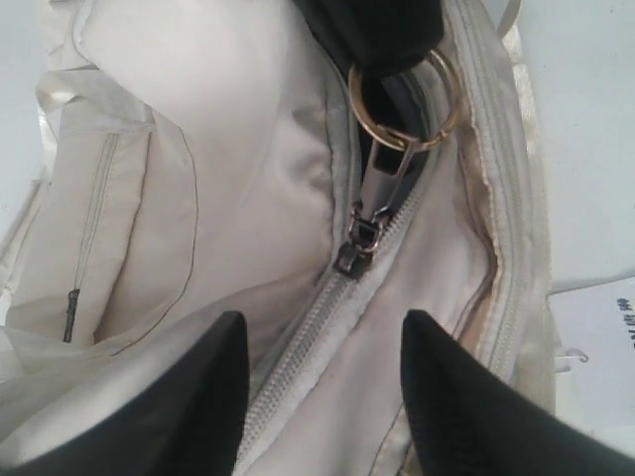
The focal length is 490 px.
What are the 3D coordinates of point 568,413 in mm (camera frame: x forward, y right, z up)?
(236, 120, -94)

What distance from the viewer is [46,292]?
0.384m

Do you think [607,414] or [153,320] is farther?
[153,320]

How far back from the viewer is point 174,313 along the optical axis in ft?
1.094

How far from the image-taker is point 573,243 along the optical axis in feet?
0.849

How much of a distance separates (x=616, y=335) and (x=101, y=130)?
383 millimetres

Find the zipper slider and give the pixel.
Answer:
(357,248)

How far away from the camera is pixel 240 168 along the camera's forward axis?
0.319m

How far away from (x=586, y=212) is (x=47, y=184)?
1.425 feet

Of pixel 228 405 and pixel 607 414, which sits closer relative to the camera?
pixel 228 405

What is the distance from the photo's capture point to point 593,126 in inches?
10.70

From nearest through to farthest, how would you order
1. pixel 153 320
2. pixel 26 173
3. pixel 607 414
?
pixel 607 414 → pixel 153 320 → pixel 26 173

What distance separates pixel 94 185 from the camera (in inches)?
15.53

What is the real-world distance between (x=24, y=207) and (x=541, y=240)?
439mm

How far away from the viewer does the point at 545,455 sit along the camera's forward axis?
6.2cm

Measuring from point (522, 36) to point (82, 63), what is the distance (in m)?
0.316

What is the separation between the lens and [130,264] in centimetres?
37.5

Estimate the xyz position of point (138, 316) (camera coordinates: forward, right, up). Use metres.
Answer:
(0.360, -0.130, -0.074)
